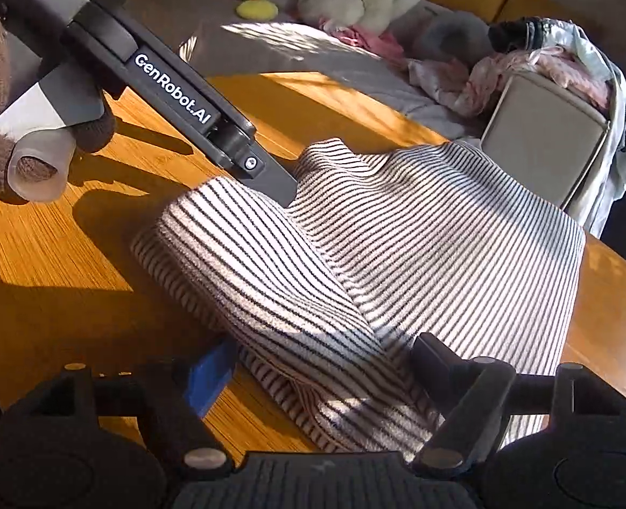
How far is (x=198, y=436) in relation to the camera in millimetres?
64

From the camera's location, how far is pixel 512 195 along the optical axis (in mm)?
310

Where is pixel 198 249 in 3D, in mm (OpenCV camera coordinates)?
(-42, -2, 142)

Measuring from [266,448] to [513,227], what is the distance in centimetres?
22.7

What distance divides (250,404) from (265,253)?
6.4 cm

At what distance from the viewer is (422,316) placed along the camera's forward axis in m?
0.18

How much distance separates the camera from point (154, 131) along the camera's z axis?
0.31 m

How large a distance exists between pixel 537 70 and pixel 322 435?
35.70 inches

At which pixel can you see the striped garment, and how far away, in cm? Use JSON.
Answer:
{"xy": [426, 258], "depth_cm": 21.8}

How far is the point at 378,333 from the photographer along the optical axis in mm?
160

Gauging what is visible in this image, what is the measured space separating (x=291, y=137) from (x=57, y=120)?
0.25m

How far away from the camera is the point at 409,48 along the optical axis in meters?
1.36

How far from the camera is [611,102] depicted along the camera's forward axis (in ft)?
2.22

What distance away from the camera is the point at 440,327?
179 millimetres

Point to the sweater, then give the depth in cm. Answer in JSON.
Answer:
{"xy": [372, 269], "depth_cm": 19.8}

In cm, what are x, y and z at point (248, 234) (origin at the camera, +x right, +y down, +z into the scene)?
(-2.4, -0.8, 15.0)

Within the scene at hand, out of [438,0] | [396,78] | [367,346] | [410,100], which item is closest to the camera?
[367,346]

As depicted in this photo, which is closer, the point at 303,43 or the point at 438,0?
the point at 303,43

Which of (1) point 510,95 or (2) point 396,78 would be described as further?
(2) point 396,78
